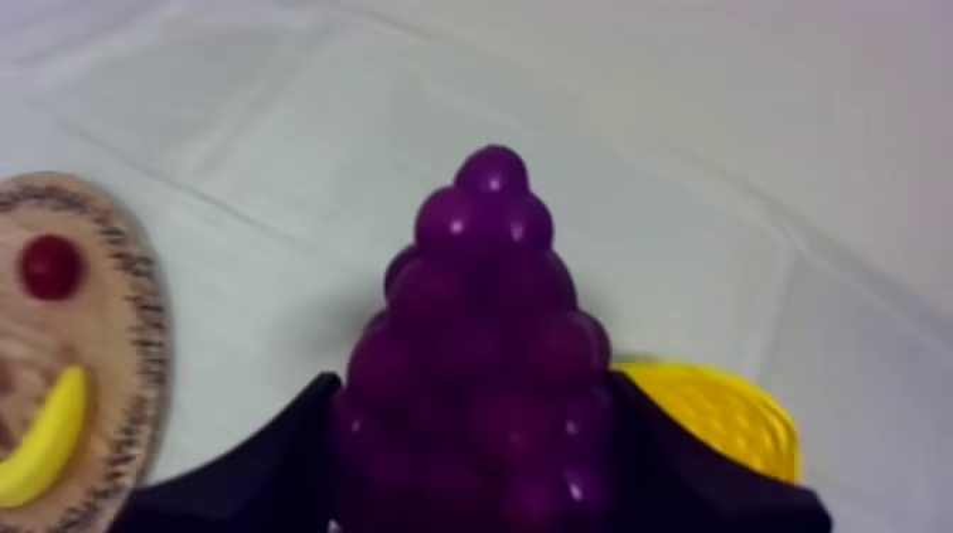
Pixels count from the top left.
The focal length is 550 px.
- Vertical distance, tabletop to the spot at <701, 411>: 6.4 centimeters
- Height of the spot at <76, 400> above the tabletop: 2.1 centimeters
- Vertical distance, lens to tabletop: 34.8 centimeters
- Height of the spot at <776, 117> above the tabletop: 5.5 centimeters
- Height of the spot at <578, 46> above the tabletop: 3.1 centimeters
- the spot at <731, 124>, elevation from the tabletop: 3.4 centimeters
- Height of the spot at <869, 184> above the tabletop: 5.9 centimeters
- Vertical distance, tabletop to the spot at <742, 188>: 0.0 centimeters
